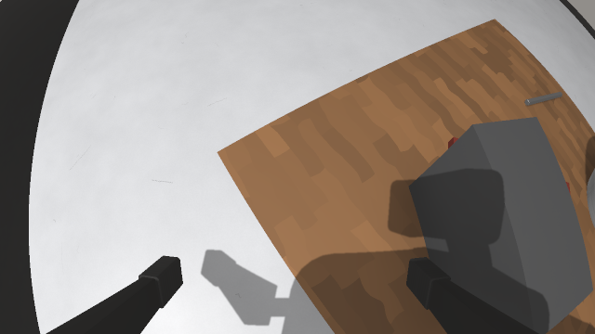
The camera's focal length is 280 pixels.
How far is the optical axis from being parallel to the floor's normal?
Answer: 24°
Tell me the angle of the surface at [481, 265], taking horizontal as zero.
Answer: 90°
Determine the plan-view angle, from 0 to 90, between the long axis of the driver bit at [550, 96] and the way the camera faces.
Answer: 70°
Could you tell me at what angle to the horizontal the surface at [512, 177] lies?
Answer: 0°
